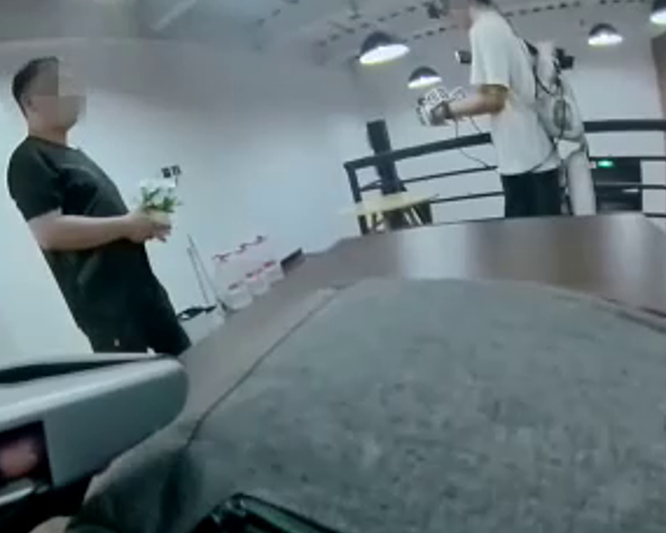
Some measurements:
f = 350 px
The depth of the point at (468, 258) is 72.1 cm.
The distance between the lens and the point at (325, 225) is 484.5 cm.
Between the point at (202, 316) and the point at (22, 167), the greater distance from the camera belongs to the point at (202, 316).
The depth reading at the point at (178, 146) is 293.4 cm.
